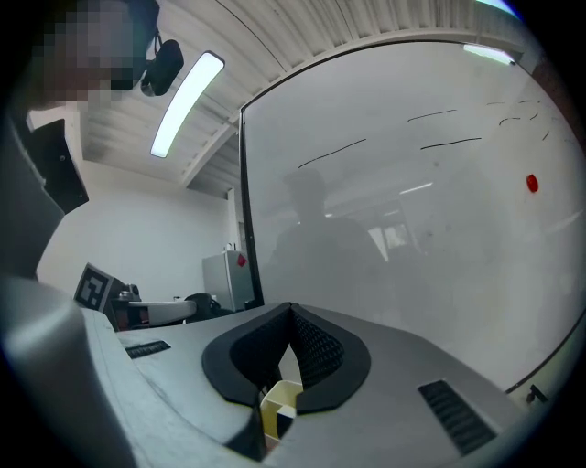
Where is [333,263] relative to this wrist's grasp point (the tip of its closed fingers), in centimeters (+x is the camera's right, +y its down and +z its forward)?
(7.1, -0.4, 10.6)

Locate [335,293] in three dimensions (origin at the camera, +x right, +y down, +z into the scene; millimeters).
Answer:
(66, 97, 205)

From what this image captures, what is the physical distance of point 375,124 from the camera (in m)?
0.201

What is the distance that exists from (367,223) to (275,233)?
0.548 ft

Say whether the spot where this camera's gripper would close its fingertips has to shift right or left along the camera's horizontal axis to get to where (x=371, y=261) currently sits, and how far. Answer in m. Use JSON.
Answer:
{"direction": "right", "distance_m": 0.122}

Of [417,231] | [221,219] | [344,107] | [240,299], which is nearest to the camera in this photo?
[417,231]

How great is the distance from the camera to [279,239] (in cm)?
26.4

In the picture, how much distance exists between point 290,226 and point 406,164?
226 mm

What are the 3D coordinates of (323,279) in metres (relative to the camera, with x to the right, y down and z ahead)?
(0.049, 0.076, 0.217)

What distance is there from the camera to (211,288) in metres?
2.027

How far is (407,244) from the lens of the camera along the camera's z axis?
16.6 cm

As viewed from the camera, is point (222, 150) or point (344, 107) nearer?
point (344, 107)

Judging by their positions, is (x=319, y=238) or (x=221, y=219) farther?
(x=221, y=219)

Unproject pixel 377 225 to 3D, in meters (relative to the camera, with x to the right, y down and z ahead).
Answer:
(0.126, -0.011, 0.190)

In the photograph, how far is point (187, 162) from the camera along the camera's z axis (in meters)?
1.987

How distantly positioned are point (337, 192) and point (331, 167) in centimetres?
5.1

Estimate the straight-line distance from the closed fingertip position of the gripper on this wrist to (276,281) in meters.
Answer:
0.157

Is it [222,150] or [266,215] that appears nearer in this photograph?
[266,215]

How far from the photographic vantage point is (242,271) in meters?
2.049

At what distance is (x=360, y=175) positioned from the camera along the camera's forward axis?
209 mm

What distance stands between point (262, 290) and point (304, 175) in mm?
247

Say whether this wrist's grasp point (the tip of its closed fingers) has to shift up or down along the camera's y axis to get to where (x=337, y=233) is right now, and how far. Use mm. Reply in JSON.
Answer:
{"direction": "up", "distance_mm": 52}

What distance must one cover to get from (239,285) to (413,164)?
223.1 cm

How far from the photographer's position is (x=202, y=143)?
1785 millimetres

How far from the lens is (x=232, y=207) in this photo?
3.054 metres

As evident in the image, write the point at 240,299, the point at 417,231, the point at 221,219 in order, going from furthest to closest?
1. the point at 221,219
2. the point at 240,299
3. the point at 417,231

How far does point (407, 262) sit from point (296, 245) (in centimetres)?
18.0
